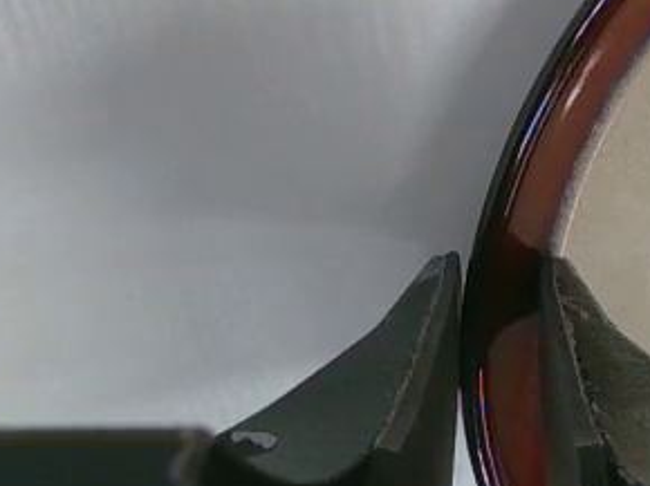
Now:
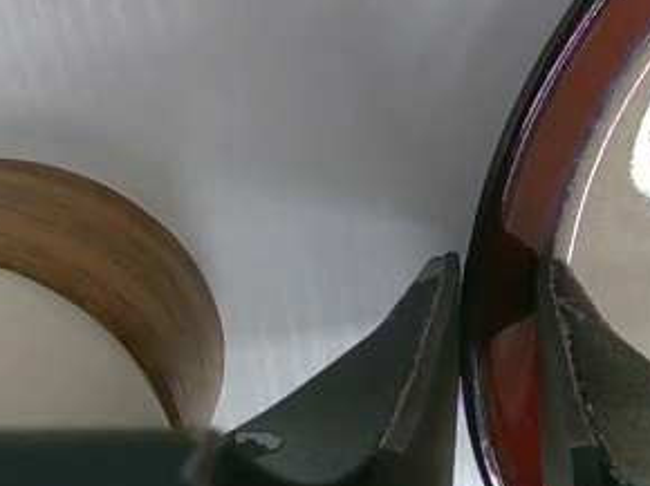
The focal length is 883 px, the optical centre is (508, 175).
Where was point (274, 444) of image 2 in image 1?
on the gripper
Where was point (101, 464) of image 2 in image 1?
on the gripper
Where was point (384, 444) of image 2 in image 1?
on the gripper
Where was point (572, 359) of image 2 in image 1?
on the gripper
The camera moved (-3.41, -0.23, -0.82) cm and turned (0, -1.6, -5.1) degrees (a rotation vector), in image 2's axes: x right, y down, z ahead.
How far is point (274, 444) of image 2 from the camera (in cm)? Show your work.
Match in image 1: it moves with the camera, so can't triangulate
Estimated depth ≈ 7.2 cm
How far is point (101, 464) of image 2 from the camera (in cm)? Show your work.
Match in image 1: it moves with the camera, so can't triangulate
Estimated depth ≈ 3.3 cm
